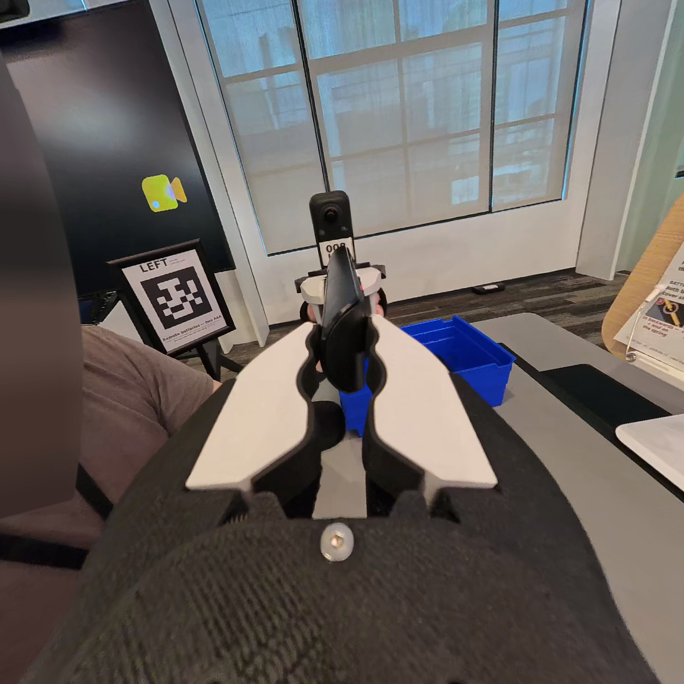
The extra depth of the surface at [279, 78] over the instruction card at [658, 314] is 198 cm.
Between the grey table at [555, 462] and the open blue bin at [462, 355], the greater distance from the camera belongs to the open blue bin.
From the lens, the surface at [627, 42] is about 221 cm away.
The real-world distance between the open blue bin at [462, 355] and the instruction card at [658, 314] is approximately 32 cm.
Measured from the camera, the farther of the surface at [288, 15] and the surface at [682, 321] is the surface at [288, 15].
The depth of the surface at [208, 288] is 93 cm.
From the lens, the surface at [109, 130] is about 116 cm away.
